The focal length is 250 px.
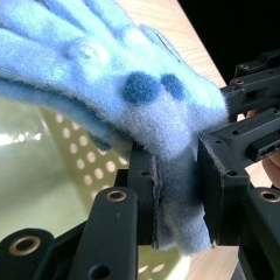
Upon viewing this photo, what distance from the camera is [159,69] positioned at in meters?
0.096

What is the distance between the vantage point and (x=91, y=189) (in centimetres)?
22.3

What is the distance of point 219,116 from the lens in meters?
0.108

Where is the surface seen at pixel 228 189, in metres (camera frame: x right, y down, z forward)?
(0.024, 0.014, 0.068)

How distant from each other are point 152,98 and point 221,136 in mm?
36

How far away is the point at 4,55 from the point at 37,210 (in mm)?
155

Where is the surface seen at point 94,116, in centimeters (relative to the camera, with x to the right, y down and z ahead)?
(-1.6, -0.8, 8.9)

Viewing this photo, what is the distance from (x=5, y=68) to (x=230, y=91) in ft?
0.358

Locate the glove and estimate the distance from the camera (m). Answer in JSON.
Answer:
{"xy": [100, 75], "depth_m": 0.082}

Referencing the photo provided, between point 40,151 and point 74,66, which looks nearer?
point 74,66

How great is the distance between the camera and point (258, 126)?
0.113 m

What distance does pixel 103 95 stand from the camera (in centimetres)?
8.2

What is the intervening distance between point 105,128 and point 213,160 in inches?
1.57

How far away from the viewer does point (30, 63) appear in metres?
0.077

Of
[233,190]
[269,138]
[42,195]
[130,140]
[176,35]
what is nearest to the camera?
[233,190]

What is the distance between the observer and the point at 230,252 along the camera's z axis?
13.65 inches

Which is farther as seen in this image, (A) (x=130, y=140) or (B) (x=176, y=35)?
(B) (x=176, y=35)

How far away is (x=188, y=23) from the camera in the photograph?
625 mm
